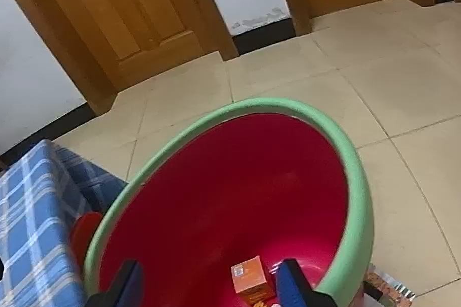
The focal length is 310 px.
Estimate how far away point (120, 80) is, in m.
1.947
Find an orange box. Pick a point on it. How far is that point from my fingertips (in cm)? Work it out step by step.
Where the fingertips would meet: at (211, 272), depth ≈ 12.9 cm
Orange box: at (251, 284), depth ≈ 38.3 cm
Forward = object depth - fingertip depth = 38.3 - 12.9 = 25.4 cm
Right of the fingertips ≈ 5.4 cm
Down from the fingertips ≈ 8.8 cm
Distance = √(forward² + right² + down²) = √(25.4² + 5.4² + 8.8²) = 27.4 cm
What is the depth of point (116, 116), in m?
1.766
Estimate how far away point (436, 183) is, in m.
0.677
